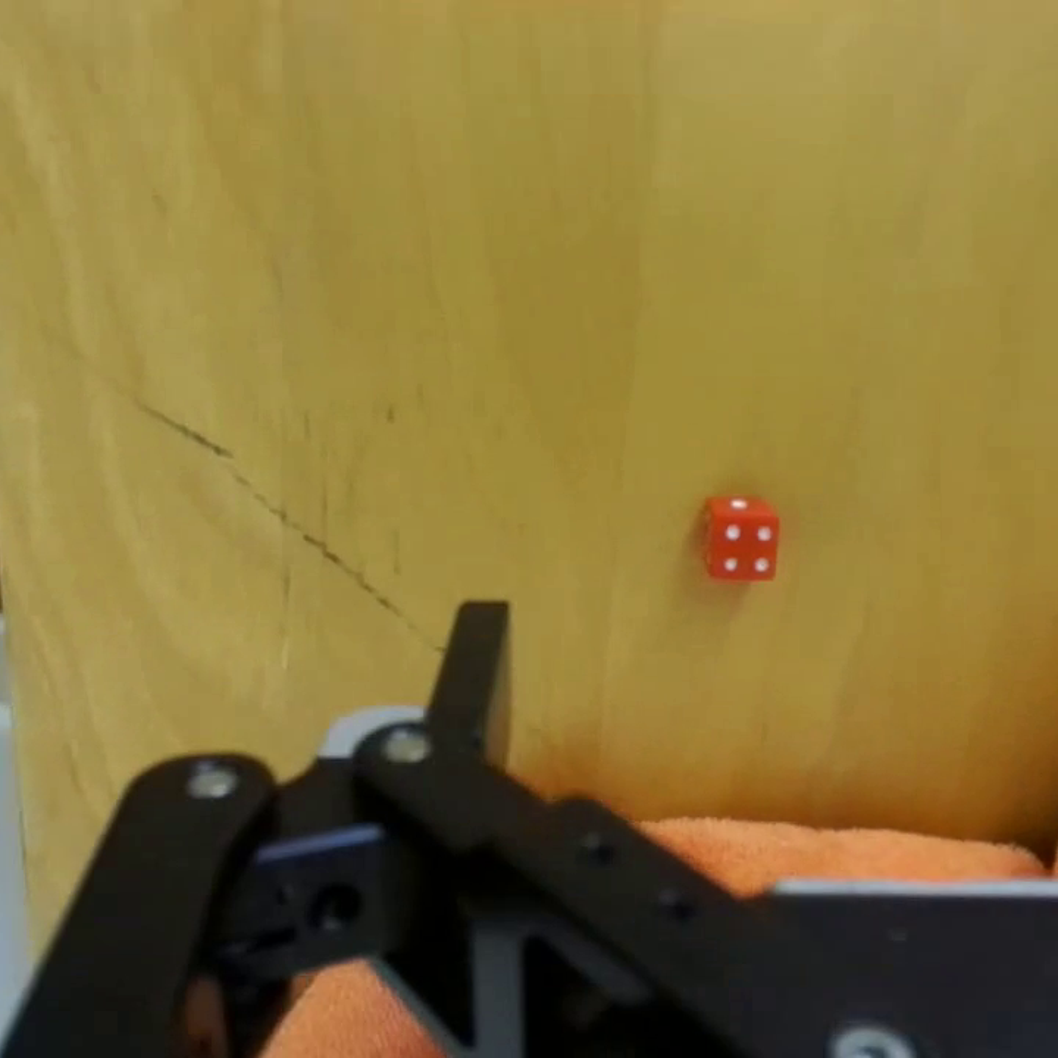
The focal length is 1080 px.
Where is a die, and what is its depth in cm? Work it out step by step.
Position in the image: (742, 540)
Edge pixels: (740, 497), (740, 581)
Size in the image = 581 - 497 = 84 px
True size: about 2.0 cm
Depth = focal length * true size / size in the image = 1080 * 2.0 / 84 = 25.7 cm
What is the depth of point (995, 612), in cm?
26.7
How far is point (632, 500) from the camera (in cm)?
25.6
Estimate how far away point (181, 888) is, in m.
0.092
